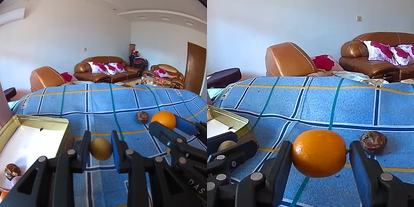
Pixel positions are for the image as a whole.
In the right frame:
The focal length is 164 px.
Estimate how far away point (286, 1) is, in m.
2.072
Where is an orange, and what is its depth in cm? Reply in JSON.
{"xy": [318, 153], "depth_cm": 10.1}
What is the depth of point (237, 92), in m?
0.391
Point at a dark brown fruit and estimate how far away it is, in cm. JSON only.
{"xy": [372, 142], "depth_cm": 22.2}
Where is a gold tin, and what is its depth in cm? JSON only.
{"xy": [211, 118], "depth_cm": 34.0}
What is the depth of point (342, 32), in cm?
254.2
